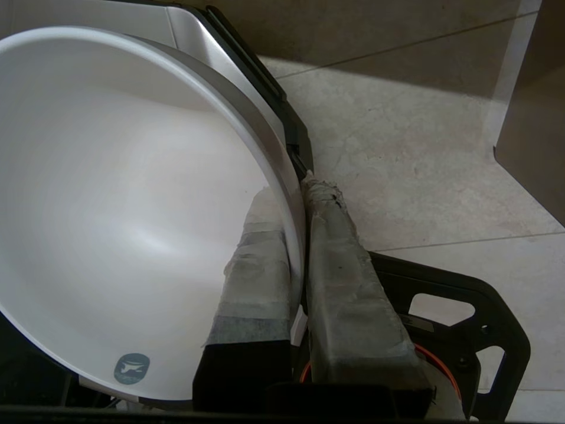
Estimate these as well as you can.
Camera-to-pixel <486, 113> range? Use millimetres. Just the number.
585
quick q: pixel <145, 19> under 190 mm from the cam? Write 1 for yes and 0 for no.
0
How do pixel <502, 159> and pixel <457, 175> compare, which is closer to the camera?
pixel <502, 159>
Let me check the distance from pixel <486, 113> to pixel <423, 117>. Use millimetres. Just the number.
88
Length of the straight line joining pixel <384, 181> and pixel <145, 19>? Use millimetres. Just the number.
440
Range to pixel <458, 196>? Use millimetres. Just the number.
643
depth from camera for pixel <384, 181>
Use millimetres. Just the number.
659
